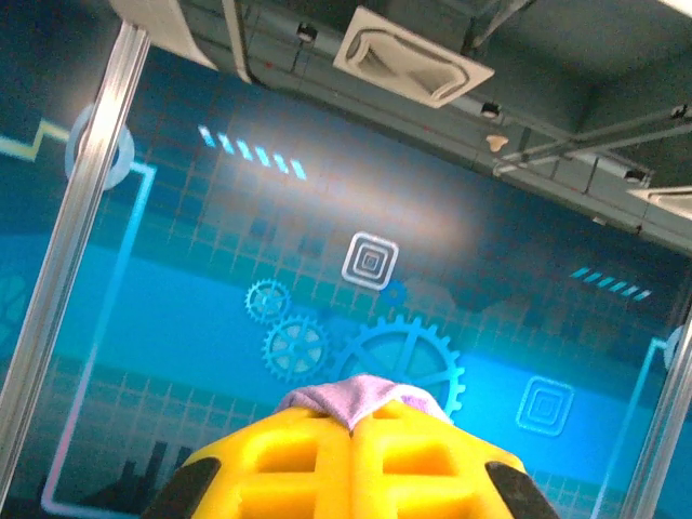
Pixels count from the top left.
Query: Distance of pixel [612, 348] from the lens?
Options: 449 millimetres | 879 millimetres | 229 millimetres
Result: 879 millimetres
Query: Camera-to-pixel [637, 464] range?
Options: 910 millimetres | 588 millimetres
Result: 910 millimetres
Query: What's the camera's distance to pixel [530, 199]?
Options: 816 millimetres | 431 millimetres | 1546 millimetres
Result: 816 millimetres
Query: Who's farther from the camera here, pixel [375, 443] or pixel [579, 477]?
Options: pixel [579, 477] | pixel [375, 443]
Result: pixel [579, 477]
